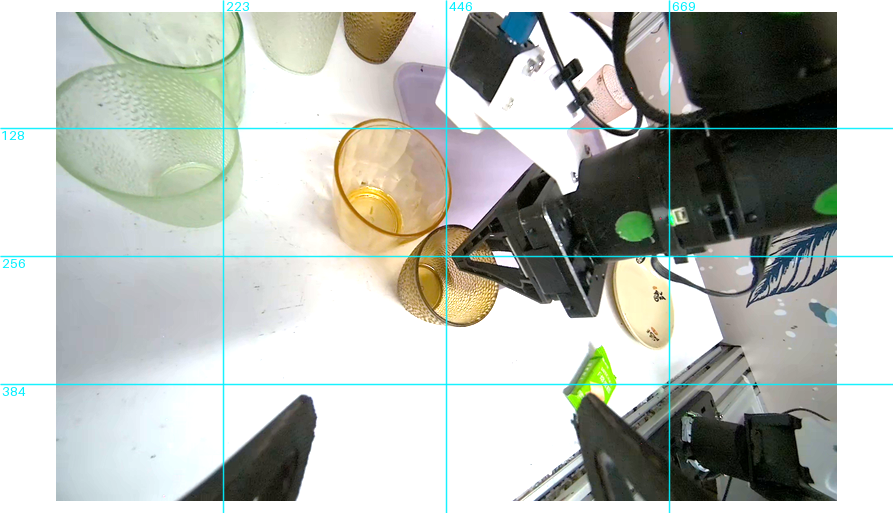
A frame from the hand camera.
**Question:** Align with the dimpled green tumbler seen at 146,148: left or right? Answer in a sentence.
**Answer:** With respect to the fingers, the dimpled green tumbler seen at 146,148 is located on the left.

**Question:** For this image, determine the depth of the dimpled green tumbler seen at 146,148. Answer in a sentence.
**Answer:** From the look of it, the dimpled green tumbler seen at 146,148 is 7.1 inches from the camera.

